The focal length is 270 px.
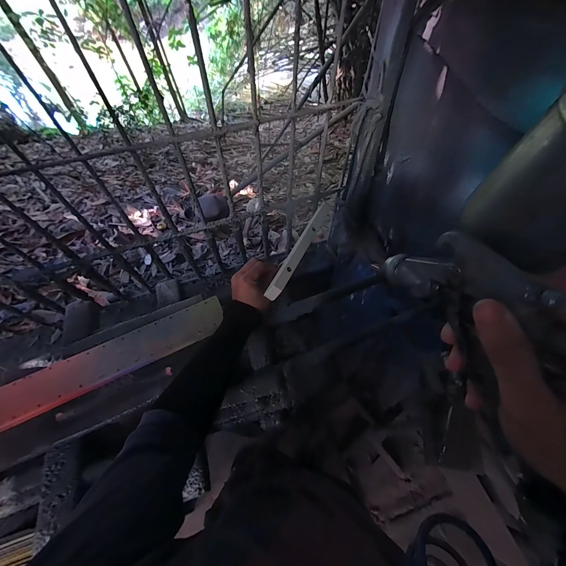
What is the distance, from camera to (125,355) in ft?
1.90

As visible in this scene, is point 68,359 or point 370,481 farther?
point 370,481

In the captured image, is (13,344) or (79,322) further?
(13,344)

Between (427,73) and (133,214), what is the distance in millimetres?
2431

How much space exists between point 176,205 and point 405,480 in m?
2.50

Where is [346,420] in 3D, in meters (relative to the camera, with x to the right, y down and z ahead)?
(0.306, 0.671, 1.319)

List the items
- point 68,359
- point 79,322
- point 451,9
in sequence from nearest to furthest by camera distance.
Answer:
1. point 451,9
2. point 68,359
3. point 79,322

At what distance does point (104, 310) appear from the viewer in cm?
121.6

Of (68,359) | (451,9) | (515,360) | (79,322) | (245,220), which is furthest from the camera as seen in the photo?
(245,220)

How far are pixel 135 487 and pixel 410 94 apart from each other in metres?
0.89

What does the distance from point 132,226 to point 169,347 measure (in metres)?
2.10

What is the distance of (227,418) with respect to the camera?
24.02 inches

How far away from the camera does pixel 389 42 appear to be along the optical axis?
58.7 cm

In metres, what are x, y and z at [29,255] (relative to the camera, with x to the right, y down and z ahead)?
(-1.990, -0.216, 2.101)

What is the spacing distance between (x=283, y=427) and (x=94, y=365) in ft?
1.43

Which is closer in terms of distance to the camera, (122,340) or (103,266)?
(122,340)

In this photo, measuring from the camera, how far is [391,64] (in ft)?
2.01

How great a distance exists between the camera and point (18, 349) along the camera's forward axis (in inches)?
43.02

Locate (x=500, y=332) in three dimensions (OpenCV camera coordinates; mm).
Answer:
(118, 27, 146)

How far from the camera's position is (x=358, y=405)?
1.32 meters

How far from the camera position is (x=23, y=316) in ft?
5.29

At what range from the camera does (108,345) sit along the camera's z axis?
1.948 feet

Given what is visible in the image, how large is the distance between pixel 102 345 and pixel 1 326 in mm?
1577
